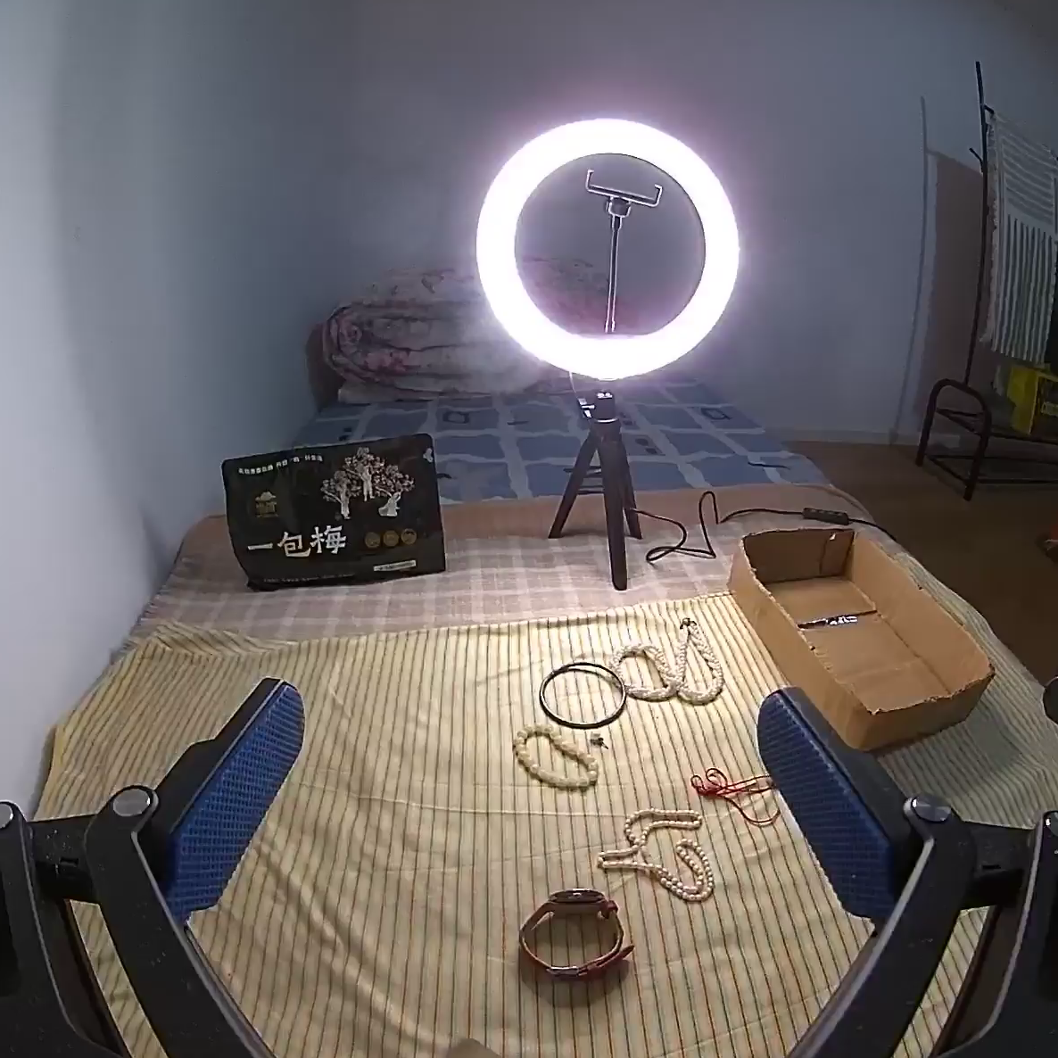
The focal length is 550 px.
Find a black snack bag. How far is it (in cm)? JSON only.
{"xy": [342, 509], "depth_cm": 56.1}
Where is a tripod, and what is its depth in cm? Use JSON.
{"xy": [604, 444], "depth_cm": 56.4}
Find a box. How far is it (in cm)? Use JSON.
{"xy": [891, 670], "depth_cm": 41.9}
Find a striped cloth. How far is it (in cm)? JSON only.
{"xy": [361, 932], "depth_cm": 25.3}
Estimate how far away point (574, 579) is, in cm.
59.1
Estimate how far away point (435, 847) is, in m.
0.31
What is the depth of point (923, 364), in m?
1.81
